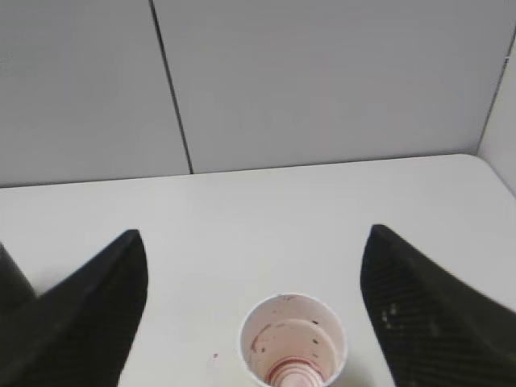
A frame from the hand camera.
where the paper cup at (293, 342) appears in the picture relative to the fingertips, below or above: Below.
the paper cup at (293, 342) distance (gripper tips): 8in.
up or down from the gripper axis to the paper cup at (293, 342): Down.
